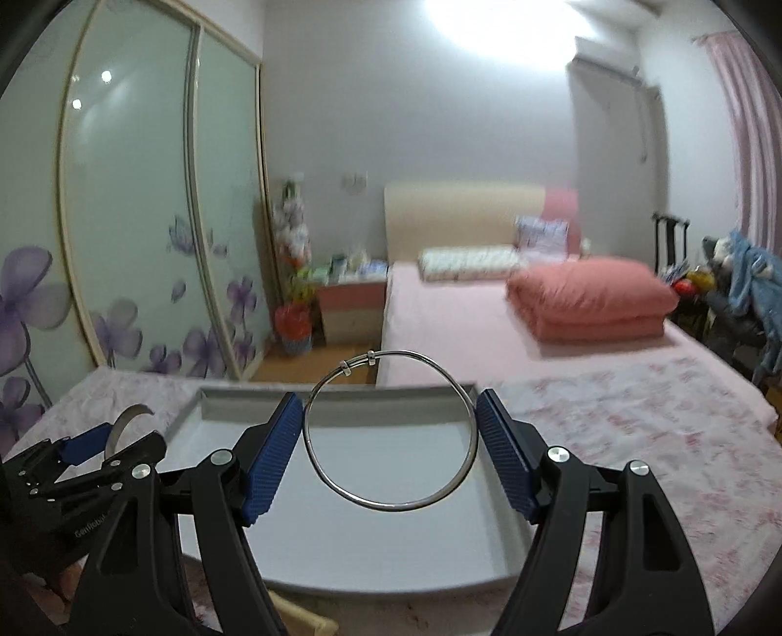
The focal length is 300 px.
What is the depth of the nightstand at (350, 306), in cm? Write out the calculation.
True span: about 42.0 cm
Endpoints: (350, 343), (351, 281)
Span in the image = sqrt((351 - 350)^2 + (343 - 281)^2) = 62 px
Distance = focal length * true span / span in the image = 300 * 42.0 / 62 = 203.2 cm
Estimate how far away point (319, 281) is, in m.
1.933
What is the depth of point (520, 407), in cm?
30.0
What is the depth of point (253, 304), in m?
1.849
